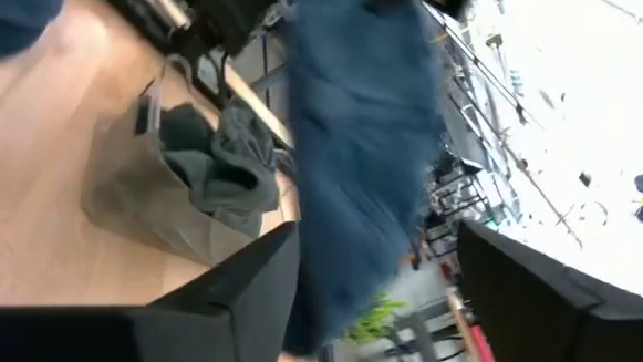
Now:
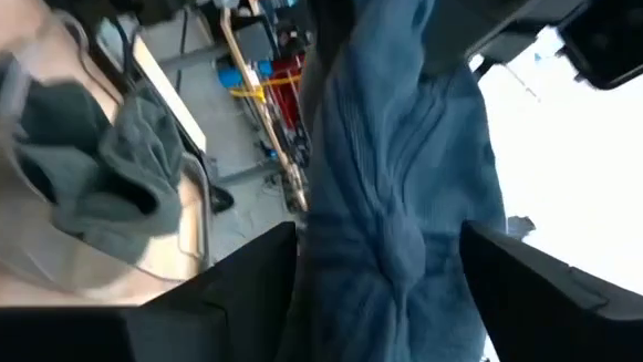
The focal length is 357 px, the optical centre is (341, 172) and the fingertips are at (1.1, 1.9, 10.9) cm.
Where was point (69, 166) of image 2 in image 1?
[194, 162]
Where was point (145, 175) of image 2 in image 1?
[245, 161]
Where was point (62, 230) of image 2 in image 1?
[200, 210]
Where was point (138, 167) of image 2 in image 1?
[240, 157]
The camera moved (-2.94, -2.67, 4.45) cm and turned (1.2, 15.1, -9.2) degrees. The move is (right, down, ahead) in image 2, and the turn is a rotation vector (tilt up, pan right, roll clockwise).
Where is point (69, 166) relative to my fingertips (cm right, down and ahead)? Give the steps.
Same point in image 1: (194, 162)
Lens distortion: small
Corrected for the turn = (194, 162) rotated by (-1.2, -15.1, 9.2) degrees = (72, 133)
Shift in y = 133 - 166 = -33 px
Pixels from centre = 133 - 172 = -39 px
Depth = (focal length * move down - pixels from centre * move ahead) / shift = (357 * (-2.67) - (-39) * 4.45) / (-33) = (-953.19 - (-173.55)) / (-33) = -779.64 / (-33) = 23.6 cm
Right of the camera: about -18.3 cm
Down from the camera: about -0.4 cm
Offset = (right, down, depth) - fingertips = (-18.3, -0.4, 23.6) - (1.1, 1.9, 10.9) = (-19.4, -2.3, 12.7) cm
Between the fingers? no
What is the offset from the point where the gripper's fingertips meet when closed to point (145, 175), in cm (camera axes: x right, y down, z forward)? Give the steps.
Same point in image 1: (245, 161)
Lens distortion: small
Corrected for the turn = (245, 161) rotated by (-1.2, -15.1, 9.2) degrees = (137, 143)
Shift in y = 143 - 175 = -32 px
Pixels from centre = 143 - 172 = -29 px
Depth = (focal length * move down - pixels from centre * move ahead) / shift = (357 * (-2.67) - (-29) * 4.45) / (-32) = (-953.19 - (-129.05)) / (-32) = -824.14 / (-32) = 25.8 cm
Right of the camera = (x - centre x) * depth / focal length = (145 - 341) * 25.8 / 357 = -14.2 cm
Down from the camera = (y - centre y) * depth / focal length = (175 - 172) * 25.8 / 357 = 0.2 cm
Offset = (right, down, depth) - fingertips = (-14.2, 0.2, 25.8) - (1.1, 1.9, 10.9) = (-15.3, -1.7, 14.9) cm
Between the fingers? no
